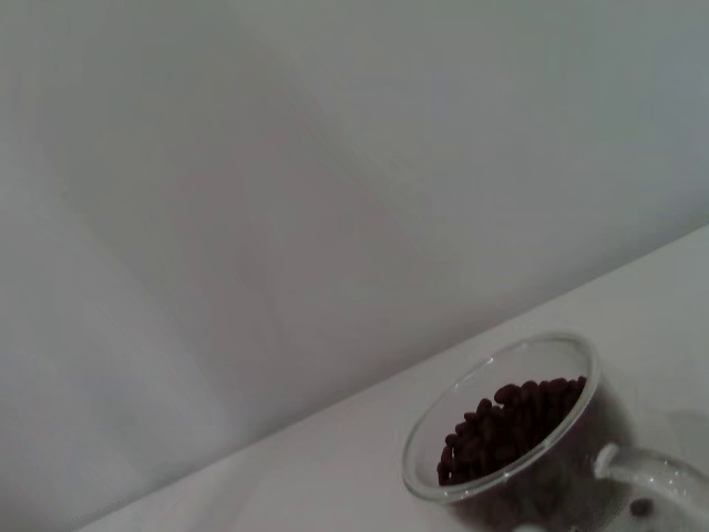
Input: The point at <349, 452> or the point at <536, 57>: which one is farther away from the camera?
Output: The point at <349, 452>.
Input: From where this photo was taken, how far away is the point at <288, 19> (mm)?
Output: 473 mm.
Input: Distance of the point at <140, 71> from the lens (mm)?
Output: 517 mm.
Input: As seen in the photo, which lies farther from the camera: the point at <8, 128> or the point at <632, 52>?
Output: The point at <8, 128>.
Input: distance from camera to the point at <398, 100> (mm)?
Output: 484 mm.
